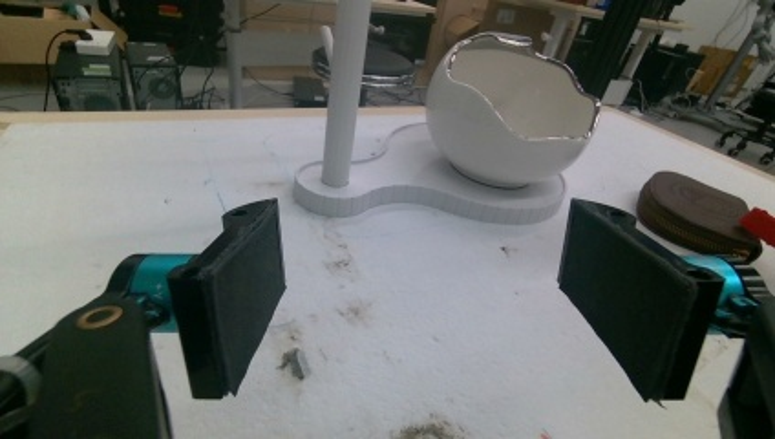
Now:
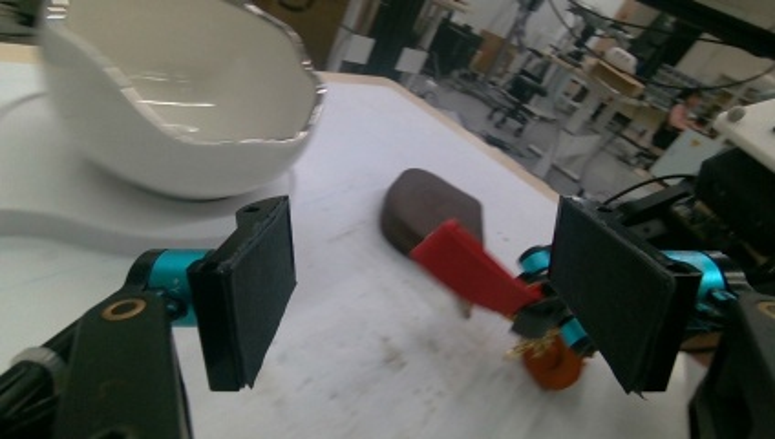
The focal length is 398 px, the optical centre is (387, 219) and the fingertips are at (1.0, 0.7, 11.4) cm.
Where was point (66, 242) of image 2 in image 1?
[439, 208]
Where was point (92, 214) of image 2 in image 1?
[454, 191]
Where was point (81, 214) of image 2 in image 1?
[450, 191]
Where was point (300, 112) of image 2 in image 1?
[583, 121]
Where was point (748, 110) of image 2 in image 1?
out of view
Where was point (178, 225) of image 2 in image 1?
[501, 201]
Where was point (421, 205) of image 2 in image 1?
[680, 198]
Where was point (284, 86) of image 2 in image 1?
[564, 106]
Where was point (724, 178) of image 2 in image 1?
out of view
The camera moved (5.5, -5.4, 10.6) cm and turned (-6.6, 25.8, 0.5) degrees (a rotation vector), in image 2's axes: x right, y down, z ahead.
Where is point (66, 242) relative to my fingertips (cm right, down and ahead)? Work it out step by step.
In image 1: (439, 208)
Lens distortion: small
Without the rotation = (439, 208) rotated by (6.6, -25.8, -0.5) degrees = (254, 160)
Shift in x = 254 - 66 = 188 px
Pixels from centre = 254 - 387 = -133 px
Depth = (focal length * move right - pixels from centre * move ahead) / shift = (398 * 5.5 - (-133) * 10.6) / 188 = (2189 - (-1409.8)) / 188 = 3598.8 / 188 = 19.1 cm
Right of the camera: about -15.6 cm
Down from the camera: about 1.1 cm
Offset = (right, down, depth) - fingertips = (-15.6, 1.1, 19.1) - (1.0, 0.7, 11.4) = (-16.6, 0.4, 7.7) cm
If I closed now, would that point be between the fingertips? no
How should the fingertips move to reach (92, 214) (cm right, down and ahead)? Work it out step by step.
In image 1: (454, 191)
Lens distortion: small
Without the rotation = (454, 191) rotated by (6.6, -25.8, -0.5) degrees = (270, 142)
Shift in x = 270 - 92 = 178 px
Pixels from centre = 270 - 387 = -117 px
Depth = (focal length * move right - pixels from centre * move ahead) / shift = (398 * 5.5 - (-117) * 10.6) / 178 = (2189 - (-1240.2)) / 178 = 3429.2 / 178 = 19.3 cm
Right of the camera: about -14.5 cm
Down from the camera: about -0.2 cm
Offset = (right, down, depth) - fingertips = (-14.5, -0.2, 19.3) - (1.0, 0.7, 11.4) = (-15.5, -0.9, 7.9) cm
If I closed now, would that point be between the fingertips? no
